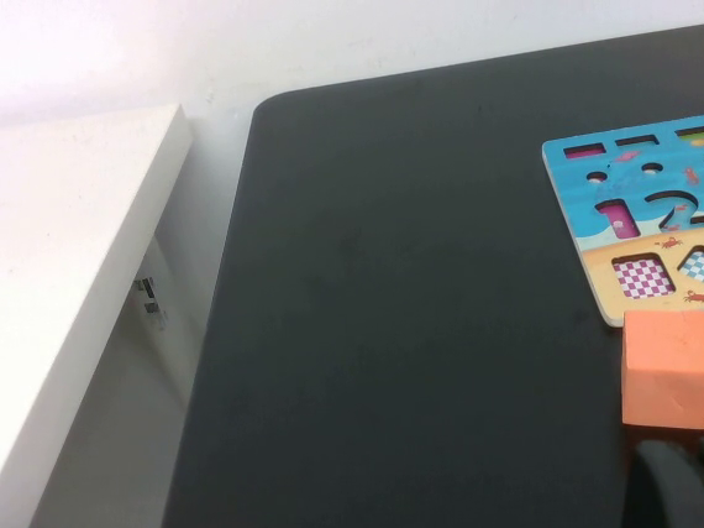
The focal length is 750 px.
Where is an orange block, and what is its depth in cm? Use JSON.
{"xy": [671, 370], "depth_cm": 29.6}
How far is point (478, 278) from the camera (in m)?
0.412
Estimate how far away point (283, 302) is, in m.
0.421
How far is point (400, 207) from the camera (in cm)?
48.1
